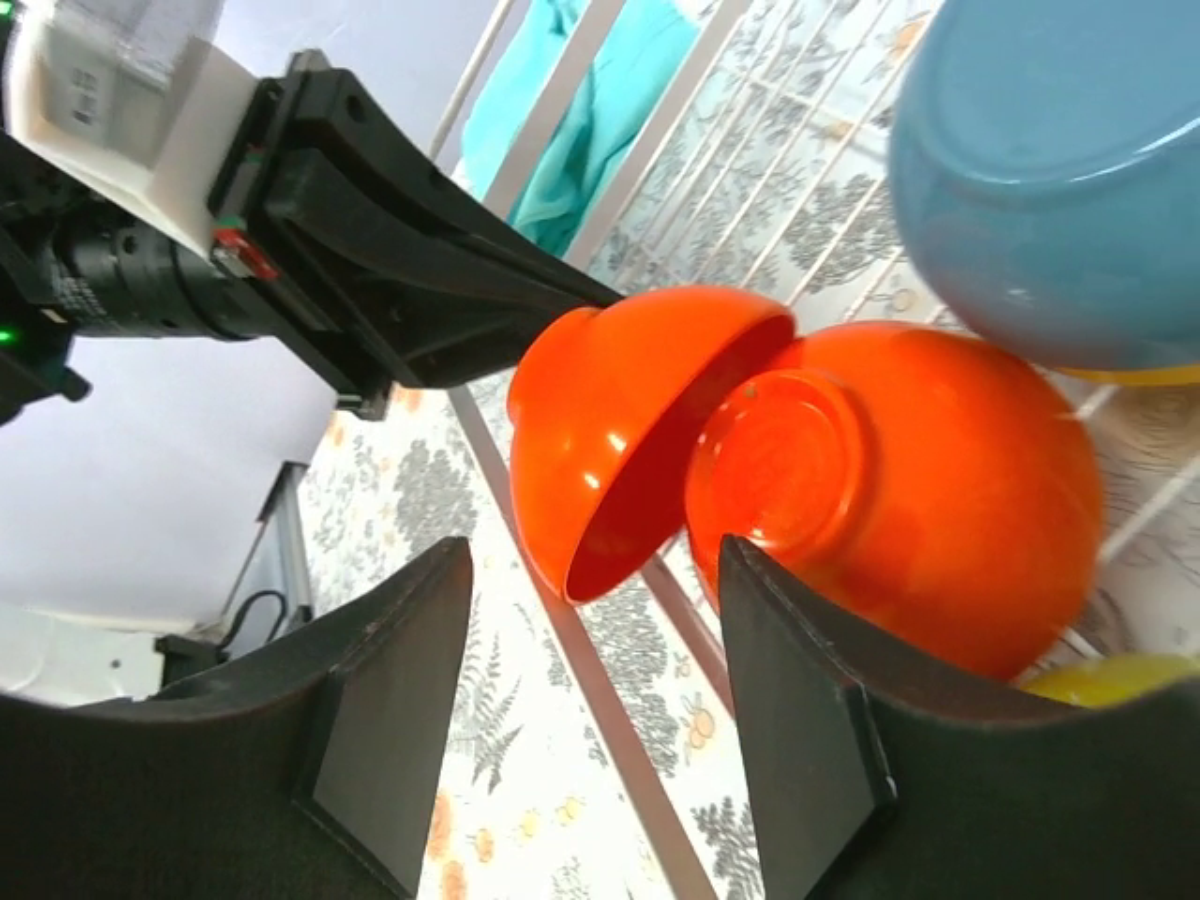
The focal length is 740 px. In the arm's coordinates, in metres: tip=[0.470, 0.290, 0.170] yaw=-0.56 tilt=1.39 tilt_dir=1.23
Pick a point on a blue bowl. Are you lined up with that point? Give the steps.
Blue bowl: pixel (1043, 154)
Spot straight below the gripper: (944, 641)
Offset right in the picture ≈ 0.086 m
Offset up in the picture ≈ 0.067 m
Picture right, in the arm's axes = (cos(yaw), sin(yaw)) = (cos(-0.56), sin(-0.56)) = (0.847, -0.531)
Picture up, in the arm's axes = (-sin(yaw), cos(yaw)) = (0.531, 0.847)
Move = offset right × picture right + offset up × picture up = 0.086 × (0.847, -0.531) + 0.067 × (0.531, 0.847) = (0.108, 0.011) m
Target = tip + move = (0.470, 0.290) + (0.108, 0.011) = (0.578, 0.301) m
Length of the move = √(0.108² + 0.011²) = 0.109 m
Lined up (within 0.02 m)? 0.109 ≥ 0.02, so no
